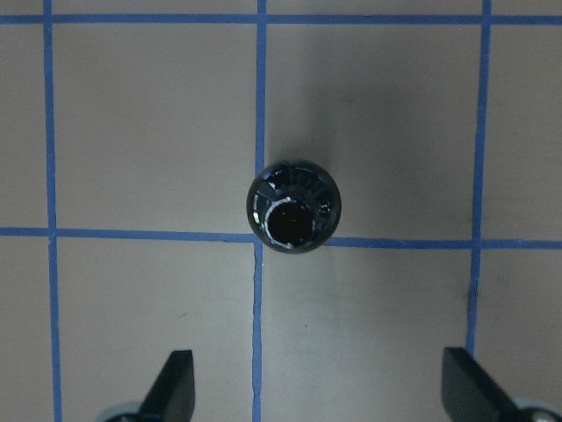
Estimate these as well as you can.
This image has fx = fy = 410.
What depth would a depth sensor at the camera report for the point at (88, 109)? Approximately 44.9 centimetres.
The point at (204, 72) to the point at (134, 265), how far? Approximately 22.9 centimetres.
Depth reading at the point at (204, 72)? Approximately 44.2 centimetres.
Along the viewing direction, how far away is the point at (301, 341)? Approximately 46.3 centimetres.
